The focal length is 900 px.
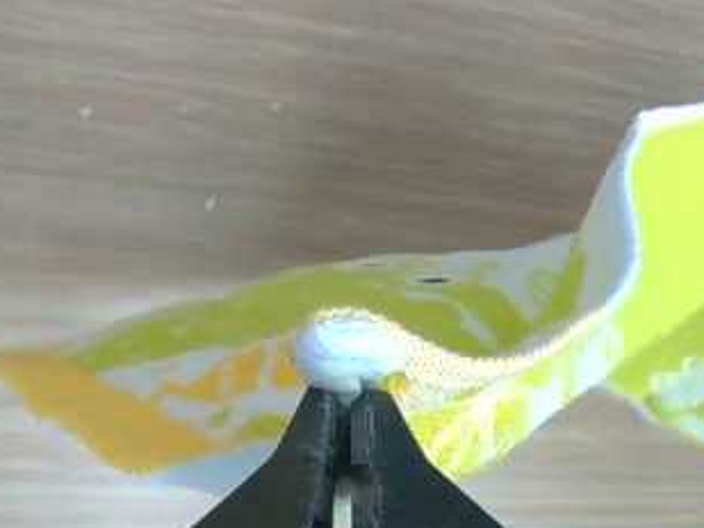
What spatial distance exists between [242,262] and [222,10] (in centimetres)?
11.1

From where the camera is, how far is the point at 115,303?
15.12 inches

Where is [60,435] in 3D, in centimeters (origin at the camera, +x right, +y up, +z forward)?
(-12.4, -7.3, 37.9)

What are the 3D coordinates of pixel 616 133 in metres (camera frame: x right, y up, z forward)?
(0.137, 0.068, 0.461)

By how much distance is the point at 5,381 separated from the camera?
14.21 inches

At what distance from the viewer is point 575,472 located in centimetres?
46.2

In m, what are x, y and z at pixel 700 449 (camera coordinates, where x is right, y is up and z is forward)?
(0.193, -0.103, 0.486)

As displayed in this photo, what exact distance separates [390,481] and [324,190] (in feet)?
1.054

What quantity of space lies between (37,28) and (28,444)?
173mm

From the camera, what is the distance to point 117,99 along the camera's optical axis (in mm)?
382

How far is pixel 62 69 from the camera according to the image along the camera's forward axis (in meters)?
0.374

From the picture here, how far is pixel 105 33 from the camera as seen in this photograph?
37.9 cm

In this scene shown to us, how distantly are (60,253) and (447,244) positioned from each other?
0.584ft

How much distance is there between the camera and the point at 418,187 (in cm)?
42.7

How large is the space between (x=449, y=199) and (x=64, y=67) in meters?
0.183

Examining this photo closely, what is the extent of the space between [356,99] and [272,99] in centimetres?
4.0

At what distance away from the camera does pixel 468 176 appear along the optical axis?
1.428 ft

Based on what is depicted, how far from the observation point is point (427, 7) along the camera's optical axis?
1.397 feet
